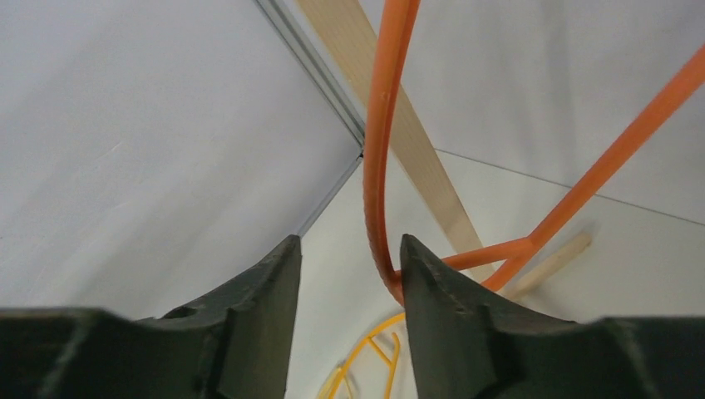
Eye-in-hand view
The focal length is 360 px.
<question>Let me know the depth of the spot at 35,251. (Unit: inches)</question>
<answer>Approx. 19.6 inches</answer>
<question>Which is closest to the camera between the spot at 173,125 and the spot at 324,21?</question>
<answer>The spot at 324,21</answer>
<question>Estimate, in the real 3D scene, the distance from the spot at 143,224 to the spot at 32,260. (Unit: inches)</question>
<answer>Approx. 5.7 inches</answer>
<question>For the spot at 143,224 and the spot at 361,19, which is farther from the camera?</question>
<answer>The spot at 143,224</answer>
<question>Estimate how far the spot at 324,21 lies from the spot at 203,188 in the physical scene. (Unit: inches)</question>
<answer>Approx. 20.9 inches</answer>
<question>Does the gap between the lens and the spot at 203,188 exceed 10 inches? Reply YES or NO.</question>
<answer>YES</answer>
